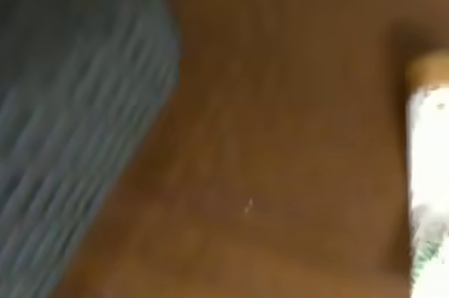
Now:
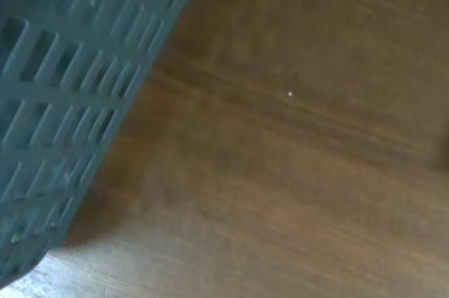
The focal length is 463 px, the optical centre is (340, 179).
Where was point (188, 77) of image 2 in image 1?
[151, 191]
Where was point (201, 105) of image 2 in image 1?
[163, 218]
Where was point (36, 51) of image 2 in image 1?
[7, 188]
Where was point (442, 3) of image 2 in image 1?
[386, 122]
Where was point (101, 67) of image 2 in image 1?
[67, 191]
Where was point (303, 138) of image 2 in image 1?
[261, 247]
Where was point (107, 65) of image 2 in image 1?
[73, 189]
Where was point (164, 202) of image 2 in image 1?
out of view
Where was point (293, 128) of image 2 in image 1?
[251, 237]
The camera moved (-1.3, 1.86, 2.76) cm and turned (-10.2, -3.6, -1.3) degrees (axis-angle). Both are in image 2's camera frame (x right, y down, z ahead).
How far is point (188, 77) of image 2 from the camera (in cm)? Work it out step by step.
In image 1: (151, 191)
Lens distortion: small
Without the rotation = (151, 191) rotated by (10.2, 3.6, 1.3) degrees = (183, 105)
Parallax in y = 105 - 77 = 28 px
Pixels from centre = 105 - 179 = -74 px
Depth = (focal length * move down - pixels from centre * move ahead) / parallax = (463 * 1.86 - (-74) * 2.76) / 28 = (861.18 - (-204.24)) / 28 = 1065.42 / 28 = 38.1 cm
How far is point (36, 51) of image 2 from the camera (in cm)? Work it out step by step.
In image 1: (7, 188)
Lens distortion: too large to triangulate
Estimated depth ~ 21.8 cm
